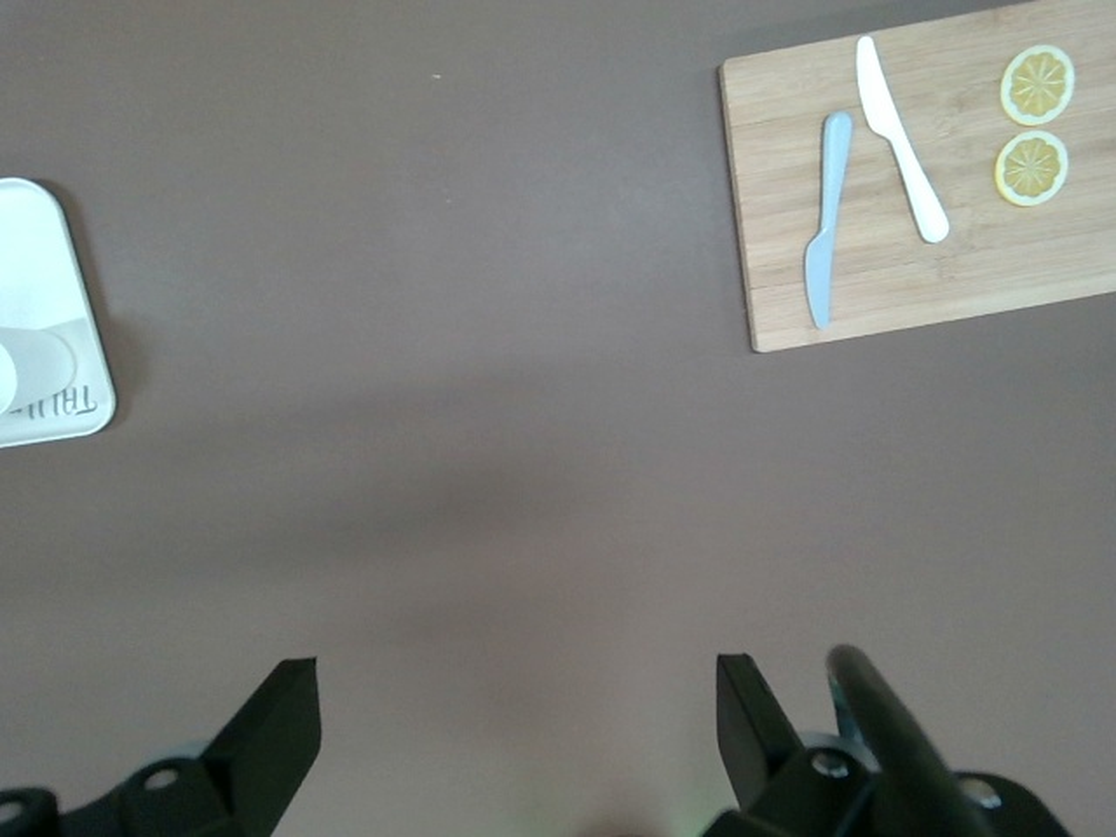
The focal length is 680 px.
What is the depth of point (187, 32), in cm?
54.3
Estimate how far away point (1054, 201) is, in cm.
56.1
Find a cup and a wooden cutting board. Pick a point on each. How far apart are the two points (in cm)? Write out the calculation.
Cup: pixel (37, 358), depth ≈ 54.4 cm
Wooden cutting board: pixel (1008, 257), depth ≈ 57.0 cm
Offset across the image ≈ 81.3 cm
Depth offset = 57.0 - 54.4 = 2.6 cm
Distance = √(offset across the image² + depth offset²) = √(81.3² + 2.6²) = 81.3 cm
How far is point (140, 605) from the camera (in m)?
0.640
